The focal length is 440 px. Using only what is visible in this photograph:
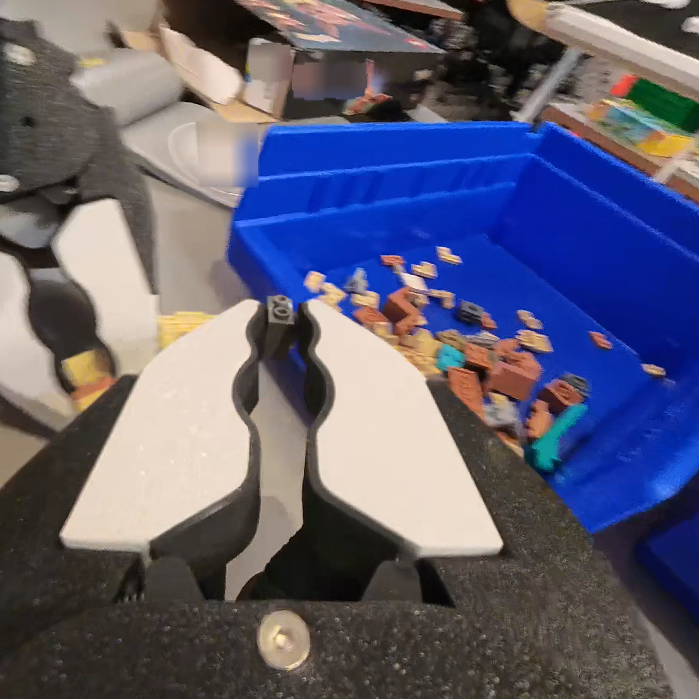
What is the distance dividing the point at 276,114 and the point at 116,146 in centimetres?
36.6

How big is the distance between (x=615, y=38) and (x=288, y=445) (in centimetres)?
46.4

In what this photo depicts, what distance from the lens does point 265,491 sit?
198mm

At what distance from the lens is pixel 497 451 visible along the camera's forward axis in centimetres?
8.5

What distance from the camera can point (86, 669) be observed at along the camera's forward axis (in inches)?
1.74

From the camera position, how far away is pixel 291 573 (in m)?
0.177

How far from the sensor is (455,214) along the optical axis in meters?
0.381

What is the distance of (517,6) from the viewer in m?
0.474

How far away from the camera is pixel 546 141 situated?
1.269ft

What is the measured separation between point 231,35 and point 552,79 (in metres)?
0.356

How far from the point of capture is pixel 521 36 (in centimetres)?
323.9

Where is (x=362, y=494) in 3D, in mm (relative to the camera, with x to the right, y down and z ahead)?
(1, 23, 73)

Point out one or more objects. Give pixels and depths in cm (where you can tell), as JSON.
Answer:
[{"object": "small dark grey brick", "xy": [279, 320], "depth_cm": 13.1}, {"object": "blue bin", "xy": [610, 479]}]

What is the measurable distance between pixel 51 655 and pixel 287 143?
226 millimetres

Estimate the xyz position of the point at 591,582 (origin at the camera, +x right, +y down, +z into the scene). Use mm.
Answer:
(32, 32, 68)
